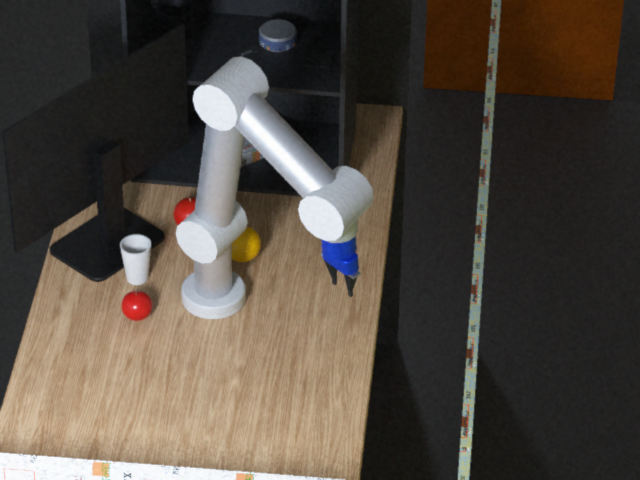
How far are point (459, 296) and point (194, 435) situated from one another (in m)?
1.651

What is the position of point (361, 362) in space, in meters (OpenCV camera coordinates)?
(0.087, 0.256, 4.735)

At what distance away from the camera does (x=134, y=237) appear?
4.899m

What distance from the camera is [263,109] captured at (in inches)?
175.57

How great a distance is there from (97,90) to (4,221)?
1.630 m

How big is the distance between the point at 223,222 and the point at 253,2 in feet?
2.252

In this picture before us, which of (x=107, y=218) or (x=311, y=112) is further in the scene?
(x=311, y=112)

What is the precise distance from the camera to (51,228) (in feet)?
15.852

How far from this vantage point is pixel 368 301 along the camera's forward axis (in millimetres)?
4882

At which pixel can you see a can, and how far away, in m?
(277, 35), 5.060 m

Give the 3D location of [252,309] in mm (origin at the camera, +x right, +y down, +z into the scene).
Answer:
(-145, 149, 4859)

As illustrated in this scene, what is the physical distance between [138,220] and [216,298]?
34.7 cm

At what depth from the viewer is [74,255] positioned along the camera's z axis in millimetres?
4975

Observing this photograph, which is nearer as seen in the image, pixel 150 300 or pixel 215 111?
pixel 215 111

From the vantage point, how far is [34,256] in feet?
20.289

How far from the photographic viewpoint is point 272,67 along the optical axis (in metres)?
5.026

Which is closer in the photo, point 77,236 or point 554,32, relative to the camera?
point 77,236

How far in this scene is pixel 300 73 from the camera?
5.010 meters
